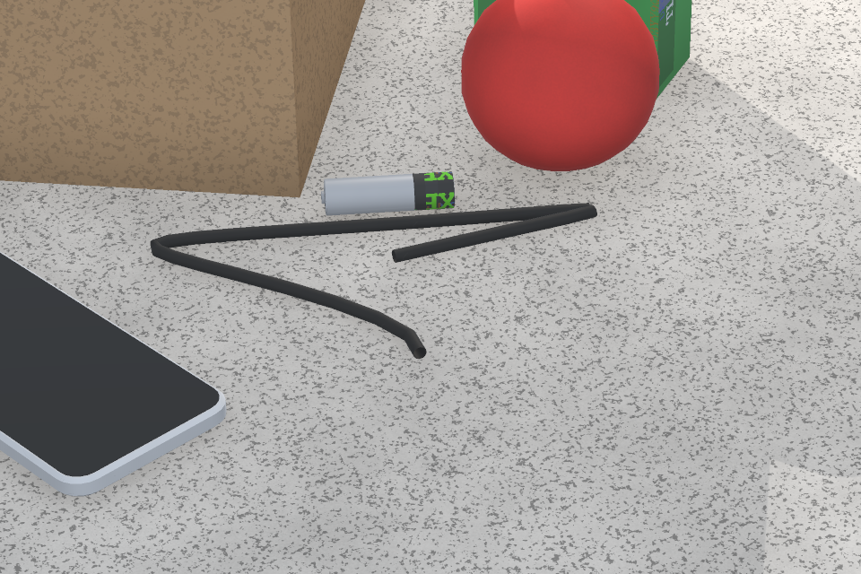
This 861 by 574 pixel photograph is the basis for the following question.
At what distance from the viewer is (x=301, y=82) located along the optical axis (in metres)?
1.08

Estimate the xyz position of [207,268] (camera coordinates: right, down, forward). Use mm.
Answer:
(-83, -7, 1046)

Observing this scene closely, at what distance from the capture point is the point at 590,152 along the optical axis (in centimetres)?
107.7

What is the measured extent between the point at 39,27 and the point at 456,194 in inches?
6.83

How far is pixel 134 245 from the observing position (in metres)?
1.07

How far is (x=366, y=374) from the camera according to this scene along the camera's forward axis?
99.3 centimetres

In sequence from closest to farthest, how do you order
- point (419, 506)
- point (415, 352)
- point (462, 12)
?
point (419, 506)
point (415, 352)
point (462, 12)

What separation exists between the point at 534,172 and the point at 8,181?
0.684 ft

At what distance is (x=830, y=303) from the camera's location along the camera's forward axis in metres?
1.02

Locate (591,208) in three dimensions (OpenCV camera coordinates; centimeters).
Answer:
(6.2, -3.0, 107.4)

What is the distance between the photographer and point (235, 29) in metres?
1.06

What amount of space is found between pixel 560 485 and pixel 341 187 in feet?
0.62

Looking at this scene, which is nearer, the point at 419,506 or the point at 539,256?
the point at 419,506

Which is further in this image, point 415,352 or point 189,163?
point 189,163

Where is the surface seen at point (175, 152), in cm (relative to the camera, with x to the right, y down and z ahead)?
(-10.0, -5.2, 109.0)

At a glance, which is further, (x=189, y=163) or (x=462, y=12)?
(x=462, y=12)

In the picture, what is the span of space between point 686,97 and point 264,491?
1.006 ft

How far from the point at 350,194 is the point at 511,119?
0.07 m

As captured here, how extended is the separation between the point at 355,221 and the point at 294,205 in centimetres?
3.2

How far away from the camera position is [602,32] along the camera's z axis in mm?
1065

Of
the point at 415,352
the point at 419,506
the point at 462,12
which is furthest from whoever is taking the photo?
the point at 462,12

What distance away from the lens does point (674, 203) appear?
108.5cm

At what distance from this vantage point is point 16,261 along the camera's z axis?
1059 millimetres
